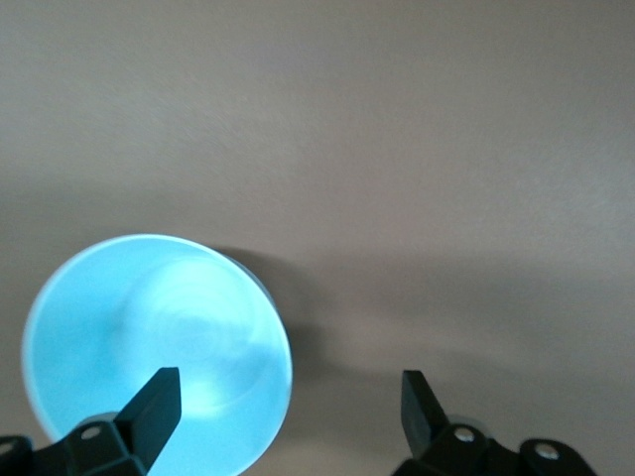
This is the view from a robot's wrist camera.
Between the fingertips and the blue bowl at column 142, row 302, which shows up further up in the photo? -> In the photo, the blue bowl at column 142, row 302 appears further up.
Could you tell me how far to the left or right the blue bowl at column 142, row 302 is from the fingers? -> It's 0.084 m to the left.
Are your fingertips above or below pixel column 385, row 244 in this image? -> In the image, the fingertips are below pixel column 385, row 244.
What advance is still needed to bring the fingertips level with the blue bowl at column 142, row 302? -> I'd say 0.045 m.
